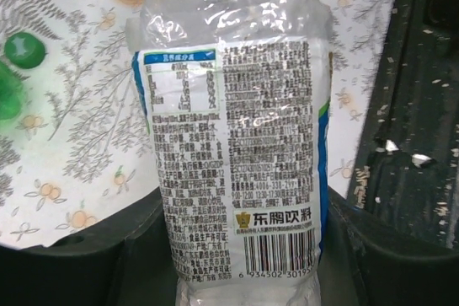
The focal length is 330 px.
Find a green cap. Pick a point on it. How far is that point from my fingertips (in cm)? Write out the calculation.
Where the fingertips would meet: pixel (250, 181), depth ≈ 14.9 cm
Green cap: pixel (23, 49), depth ≈ 27.5 cm
Forward = object depth − fingertip depth = 27.5 − 14.9 = 12.6 cm
Right of the fingertips ≈ -19.3 cm
Down from the fingertips ≈ -9.5 cm
Distance = √(forward² + right² + down²) = √(12.6² + (-19.3)² + (-9.5)²) = 24.9 cm
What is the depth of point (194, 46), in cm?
8.7
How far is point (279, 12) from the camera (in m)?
0.089
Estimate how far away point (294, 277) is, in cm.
9.4
